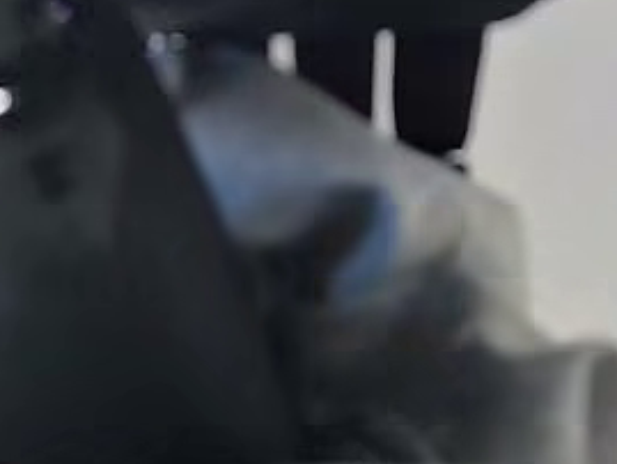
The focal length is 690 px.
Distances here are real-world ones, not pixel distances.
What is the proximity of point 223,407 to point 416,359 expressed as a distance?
27 mm

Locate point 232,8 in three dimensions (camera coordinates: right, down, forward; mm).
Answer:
(-8, -23, 70)

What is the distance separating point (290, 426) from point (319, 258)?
0.78 inches

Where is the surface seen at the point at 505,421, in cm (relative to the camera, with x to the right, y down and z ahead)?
(2.2, 2.1, 8.0)

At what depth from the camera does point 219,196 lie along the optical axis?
0.083 metres

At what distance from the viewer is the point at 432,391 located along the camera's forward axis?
0.278 ft

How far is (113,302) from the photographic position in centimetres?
6.3

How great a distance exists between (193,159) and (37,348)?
0.074 ft

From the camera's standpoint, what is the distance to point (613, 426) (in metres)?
0.085

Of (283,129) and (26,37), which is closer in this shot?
(26,37)

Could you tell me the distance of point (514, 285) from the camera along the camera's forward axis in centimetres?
9.3

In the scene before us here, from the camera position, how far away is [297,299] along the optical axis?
8.6 centimetres

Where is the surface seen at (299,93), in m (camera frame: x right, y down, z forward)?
(-0.001, -0.018, 0.089)

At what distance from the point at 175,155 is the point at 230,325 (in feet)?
0.061

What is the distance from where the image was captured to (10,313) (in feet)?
0.204

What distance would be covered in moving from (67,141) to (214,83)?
3.4 centimetres

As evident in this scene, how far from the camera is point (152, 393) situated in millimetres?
69

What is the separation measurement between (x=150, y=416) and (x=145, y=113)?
0.100 feet

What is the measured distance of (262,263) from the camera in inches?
3.35

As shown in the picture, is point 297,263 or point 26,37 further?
point 297,263
